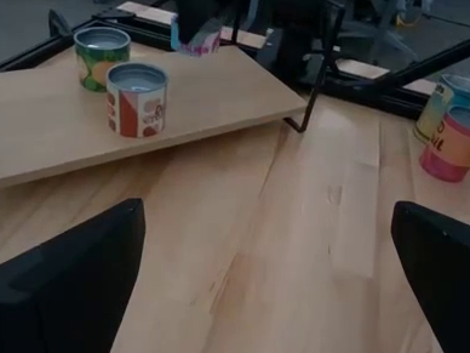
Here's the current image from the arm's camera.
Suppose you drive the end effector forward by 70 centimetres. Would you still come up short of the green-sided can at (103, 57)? no
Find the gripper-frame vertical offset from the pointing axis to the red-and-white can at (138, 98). In the end effector's frame, the vertical correction needed to align with the red-and-white can at (138, 98) is 2.6 centimetres down.
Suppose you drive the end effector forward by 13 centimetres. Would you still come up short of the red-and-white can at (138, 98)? yes
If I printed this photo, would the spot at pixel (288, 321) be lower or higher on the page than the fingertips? In the photo, the spot at pixel (288, 321) appears lower than the fingertips.
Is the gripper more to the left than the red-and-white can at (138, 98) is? no
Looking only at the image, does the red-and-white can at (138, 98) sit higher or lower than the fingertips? The red-and-white can at (138, 98) is higher in the image.
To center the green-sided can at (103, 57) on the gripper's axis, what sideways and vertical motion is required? 17.0 centimetres left and 0.7 centimetres up to line up with the green-sided can at (103, 57).
